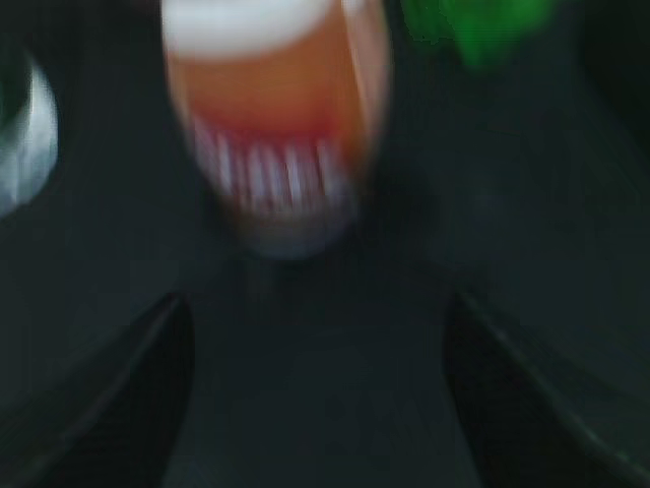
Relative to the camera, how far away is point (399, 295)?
0.227 m

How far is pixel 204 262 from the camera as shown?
23.6cm

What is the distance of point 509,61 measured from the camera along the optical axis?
0.264 m

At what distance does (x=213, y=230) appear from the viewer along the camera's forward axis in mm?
241

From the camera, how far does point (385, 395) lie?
213 mm

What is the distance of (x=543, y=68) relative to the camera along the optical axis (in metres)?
0.262

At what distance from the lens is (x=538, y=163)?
245 millimetres

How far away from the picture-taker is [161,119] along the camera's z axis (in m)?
0.262

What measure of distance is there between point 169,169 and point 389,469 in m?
0.172

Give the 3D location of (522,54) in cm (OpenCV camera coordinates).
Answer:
(10.3, -9.0, 26.5)

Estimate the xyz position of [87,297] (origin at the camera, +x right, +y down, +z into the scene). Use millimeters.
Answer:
(-111, 33, 233)

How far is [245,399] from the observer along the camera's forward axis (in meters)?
0.215

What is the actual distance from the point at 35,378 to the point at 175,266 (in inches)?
2.99

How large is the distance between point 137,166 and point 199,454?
14.0cm

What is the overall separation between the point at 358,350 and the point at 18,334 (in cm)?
15.4

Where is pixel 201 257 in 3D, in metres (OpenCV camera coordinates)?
(-0.060, 0.015, 0.237)

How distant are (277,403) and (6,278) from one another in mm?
142

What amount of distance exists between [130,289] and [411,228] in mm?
135
